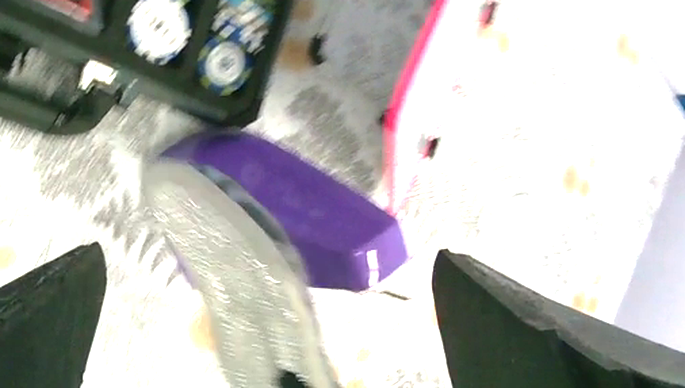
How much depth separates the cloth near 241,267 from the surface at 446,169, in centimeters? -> The surface at 446,169 sits 41.4 cm further back.
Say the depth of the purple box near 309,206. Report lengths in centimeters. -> About 32.8 cm from the camera.
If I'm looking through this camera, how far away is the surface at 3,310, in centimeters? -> I'd say 9.1 cm.
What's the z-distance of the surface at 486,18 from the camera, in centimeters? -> Its depth is about 63.8 cm.
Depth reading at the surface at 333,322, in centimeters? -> Depth: 55.7 cm.
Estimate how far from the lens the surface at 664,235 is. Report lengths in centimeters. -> The surface at 664,235 sits about 98.9 cm away.
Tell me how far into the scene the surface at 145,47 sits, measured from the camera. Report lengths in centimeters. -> Looks like 35.2 cm.
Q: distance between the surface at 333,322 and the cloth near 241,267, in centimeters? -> About 35.5 cm, straight-line.
